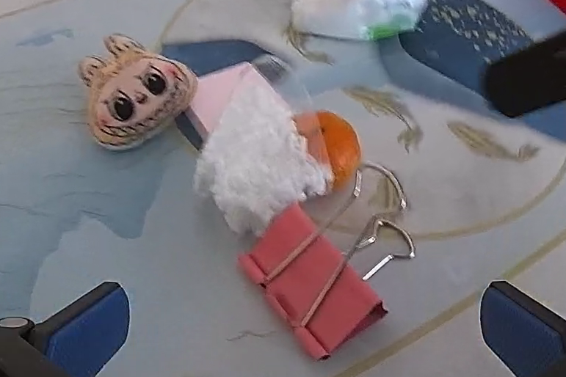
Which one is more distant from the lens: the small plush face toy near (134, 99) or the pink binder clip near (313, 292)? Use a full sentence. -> For the small plush face toy near (134, 99) versus the pink binder clip near (313, 292), the deeper object is the small plush face toy.
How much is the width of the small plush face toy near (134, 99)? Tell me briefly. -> The small plush face toy near (134, 99) measures 4.8 cm across.
